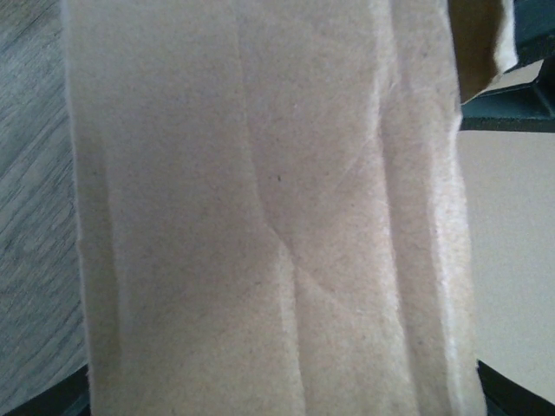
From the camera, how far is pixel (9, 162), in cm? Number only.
24.6
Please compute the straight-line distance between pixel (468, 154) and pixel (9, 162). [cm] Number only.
33.7
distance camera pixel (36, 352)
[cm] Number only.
23.5
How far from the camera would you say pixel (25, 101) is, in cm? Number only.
24.9
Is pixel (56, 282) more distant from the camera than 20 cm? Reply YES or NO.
YES
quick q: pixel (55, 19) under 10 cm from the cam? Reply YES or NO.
NO
